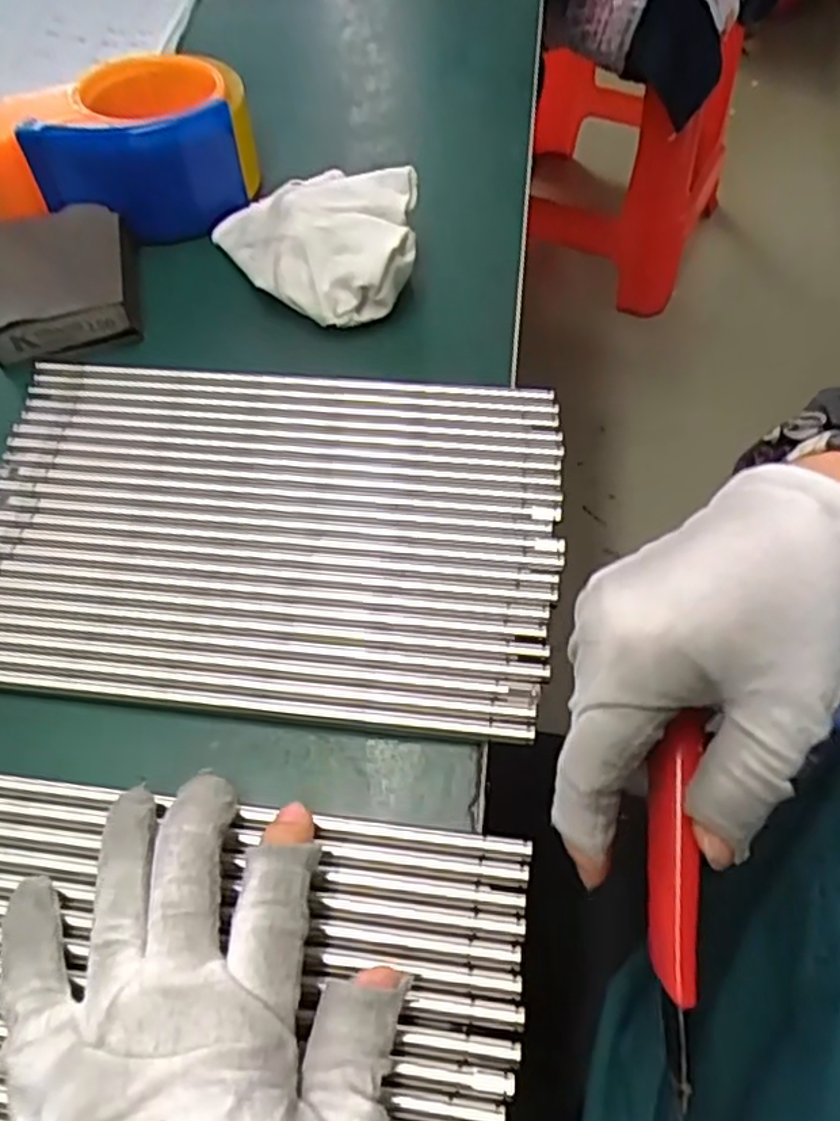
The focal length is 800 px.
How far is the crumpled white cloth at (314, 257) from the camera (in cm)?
39.9
